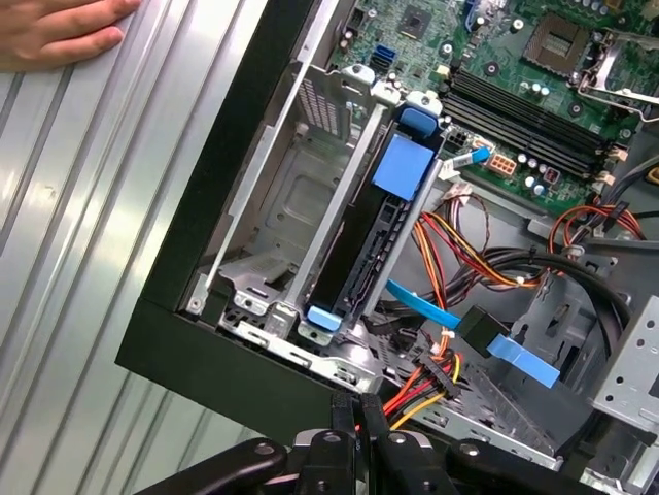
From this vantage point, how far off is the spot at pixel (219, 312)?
19.2 cm

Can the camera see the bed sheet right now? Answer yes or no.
no

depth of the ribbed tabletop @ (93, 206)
36.3 cm

